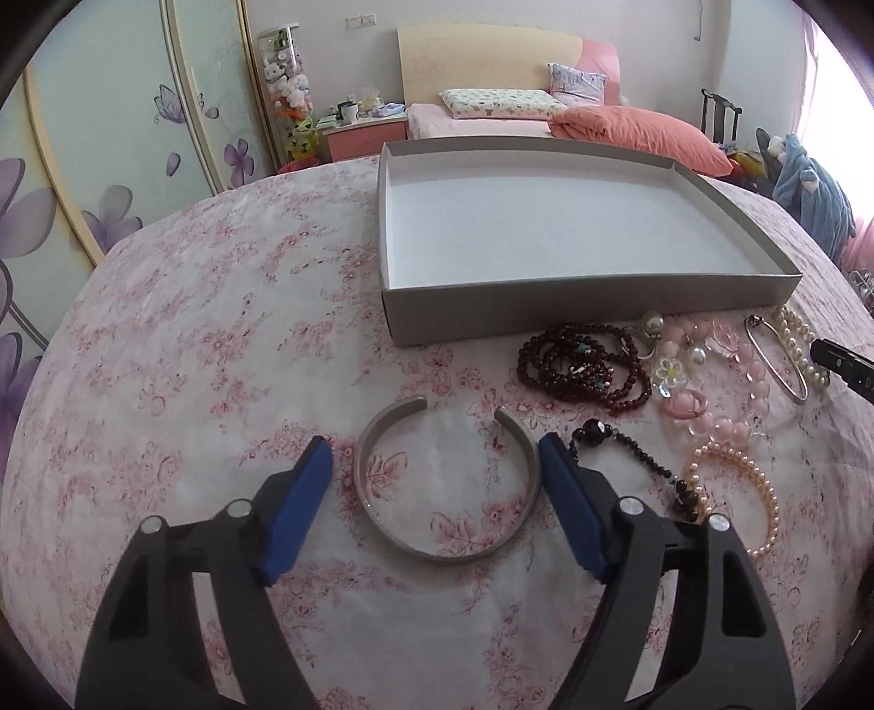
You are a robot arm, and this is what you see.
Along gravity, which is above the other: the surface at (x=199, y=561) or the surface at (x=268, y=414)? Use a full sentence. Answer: The one that's higher is the surface at (x=199, y=561).
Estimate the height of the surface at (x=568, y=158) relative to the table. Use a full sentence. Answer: Relative to the table, the height of the surface at (x=568, y=158) is 1.9 cm.
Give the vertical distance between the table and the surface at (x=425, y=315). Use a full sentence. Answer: Measured up from the table, the surface at (x=425, y=315) is at 2.0 cm.
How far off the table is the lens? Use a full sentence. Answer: The lens's height over the table is 11.9 cm.
